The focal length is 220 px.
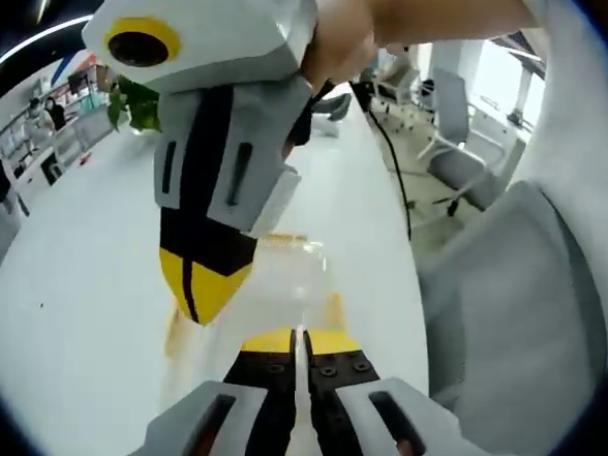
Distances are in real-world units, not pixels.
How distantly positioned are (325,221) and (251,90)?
9.54 inches

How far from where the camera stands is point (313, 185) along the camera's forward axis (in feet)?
1.173

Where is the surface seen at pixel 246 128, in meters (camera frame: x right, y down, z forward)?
(-0.021, -0.036, 0.072)

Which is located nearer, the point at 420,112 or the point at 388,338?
the point at 388,338

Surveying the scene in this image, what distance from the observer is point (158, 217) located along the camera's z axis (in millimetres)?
298

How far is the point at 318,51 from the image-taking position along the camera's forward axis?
0.070 m

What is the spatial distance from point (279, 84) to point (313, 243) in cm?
22.2

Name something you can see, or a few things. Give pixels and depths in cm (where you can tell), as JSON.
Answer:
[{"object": "container", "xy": [275, 287], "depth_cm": 23.2}, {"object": "white table", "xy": [78, 318]}]

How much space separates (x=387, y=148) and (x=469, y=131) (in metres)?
1.021

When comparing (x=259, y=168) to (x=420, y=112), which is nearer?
(x=259, y=168)

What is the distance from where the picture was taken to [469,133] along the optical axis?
3.491ft

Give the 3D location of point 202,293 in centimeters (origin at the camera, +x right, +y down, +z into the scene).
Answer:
(-5.1, 3.3, 9.8)

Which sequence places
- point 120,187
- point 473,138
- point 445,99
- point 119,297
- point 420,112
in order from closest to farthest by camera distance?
1. point 119,297
2. point 120,187
3. point 445,99
4. point 473,138
5. point 420,112

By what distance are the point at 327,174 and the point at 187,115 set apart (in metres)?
0.321

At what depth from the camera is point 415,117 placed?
9.646ft

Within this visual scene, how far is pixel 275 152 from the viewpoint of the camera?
73 mm

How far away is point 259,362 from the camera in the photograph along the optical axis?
7.5cm

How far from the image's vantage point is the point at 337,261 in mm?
259
